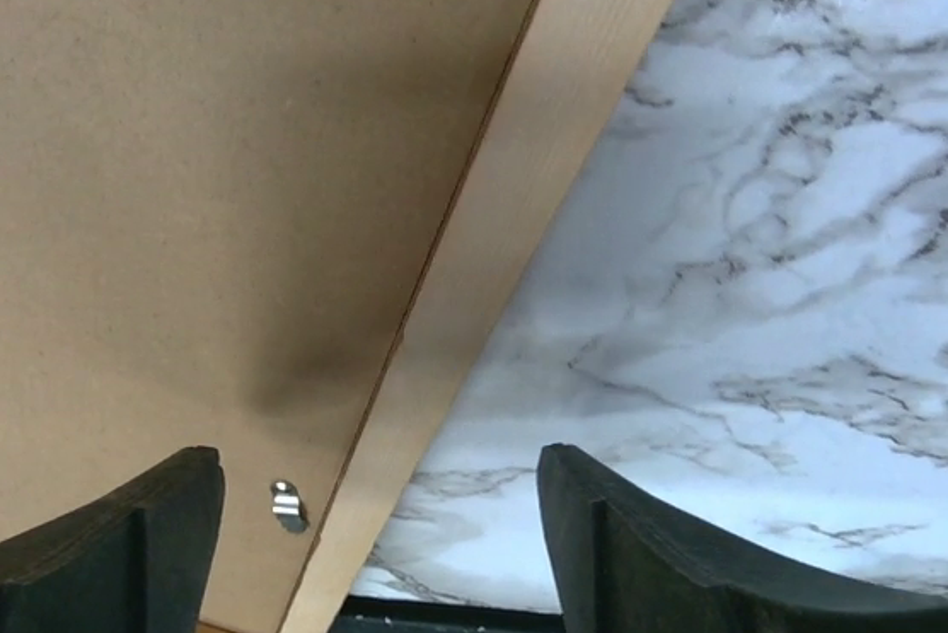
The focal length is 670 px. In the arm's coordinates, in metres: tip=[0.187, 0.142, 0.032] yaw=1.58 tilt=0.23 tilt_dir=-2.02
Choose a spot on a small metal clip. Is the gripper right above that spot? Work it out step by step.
Small metal clip: pixel (290, 516)
Where the gripper would land: (391, 421)
Error right in the image ≈ -0.033 m
Error up in the image ≈ -0.054 m
Image right, in the arm's axes = (cos(yaw), sin(yaw)) = (cos(1.58), sin(1.58)) = (-0.009, 1.000)
Image up, in the arm's axes = (-sin(yaw), cos(yaw)) = (-1.000, -0.009)
Move = error right × image right + error up × image up = -0.033 × (-0.009, 1.000) + (-0.054) × (-1.000, -0.009) = (0.054, -0.033) m
New position = tip + move = (0.187, 0.142) + (0.054, -0.033) = (0.241, 0.109) m
Length of the move = √(0.054² + (-0.033)²) = 0.063 m
Lined up (within 0.02 m)? 0.063 ≥ 0.02, so no
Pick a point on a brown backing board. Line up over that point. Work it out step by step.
Brown backing board: pixel (154, 186)
Where the gripper would land: (391, 421)
Error right in the image ≈ -0.047 m
Error up in the image ≈ 0.054 m
Image right, in the arm's axes = (cos(yaw), sin(yaw)) = (cos(1.58), sin(1.58)) = (-0.009, 1.000)
Image up, in the arm's axes = (-sin(yaw), cos(yaw)) = (-1.000, -0.009)
Move = error right × image right + error up × image up = -0.047 × (-0.009, 1.000) + 0.054 × (-1.000, -0.009) = (-0.054, -0.047) m
New position = tip + move = (0.187, 0.142) + (-0.054, -0.047) = (0.133, 0.095) m
Length of the move = √((-0.054)² + (-0.047)²) = 0.072 m
Lined up to begin with (within 0.02 m)? 0.072 ≥ 0.02, so no
